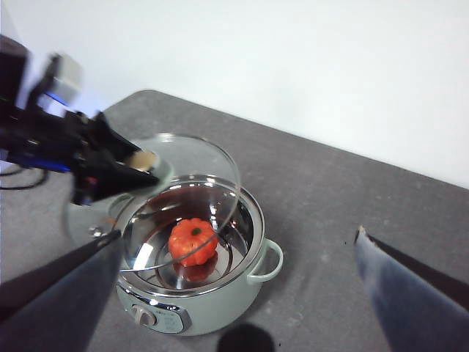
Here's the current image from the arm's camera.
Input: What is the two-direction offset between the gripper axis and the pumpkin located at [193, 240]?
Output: left 0.075 m, down 0.221 m
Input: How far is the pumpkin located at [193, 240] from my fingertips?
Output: about 0.417 m
